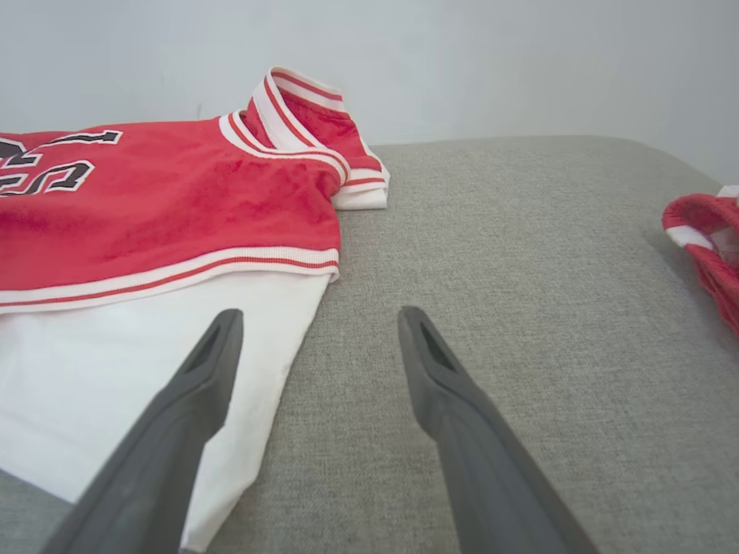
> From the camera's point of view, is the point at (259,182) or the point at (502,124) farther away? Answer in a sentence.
Of the point at (502,124) and the point at (259,182), the one sitting further away is the point at (502,124).
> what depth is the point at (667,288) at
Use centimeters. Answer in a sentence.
The picture puts the point at (667,288) at a depth of 19.8 centimetres.
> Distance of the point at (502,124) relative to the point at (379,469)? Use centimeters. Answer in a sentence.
In the real scene, the point at (379,469) and the point at (502,124) are separated by 50.8 centimetres, point to point.
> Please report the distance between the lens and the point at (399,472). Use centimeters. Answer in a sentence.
The point at (399,472) has a depth from the camera of 12.1 centimetres.
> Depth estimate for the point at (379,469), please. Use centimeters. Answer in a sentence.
From the viewpoint of this photo, the point at (379,469) is 12.2 centimetres away.
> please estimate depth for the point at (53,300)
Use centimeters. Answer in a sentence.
From where the picture was taken, the point at (53,300) is about 16.0 centimetres away.
